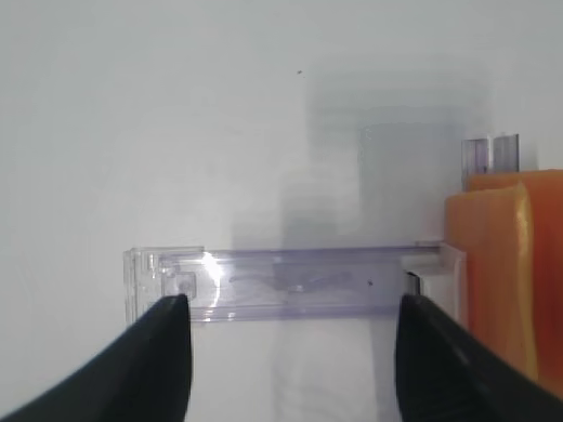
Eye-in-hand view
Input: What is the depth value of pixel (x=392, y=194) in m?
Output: 0.26
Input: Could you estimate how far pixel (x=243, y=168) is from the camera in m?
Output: 0.26
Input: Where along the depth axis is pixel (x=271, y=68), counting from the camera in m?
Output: 0.26
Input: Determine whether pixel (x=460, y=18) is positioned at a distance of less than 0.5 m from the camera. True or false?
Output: true
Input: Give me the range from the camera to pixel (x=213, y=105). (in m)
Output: 0.26
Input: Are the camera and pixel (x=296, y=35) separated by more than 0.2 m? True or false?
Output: true
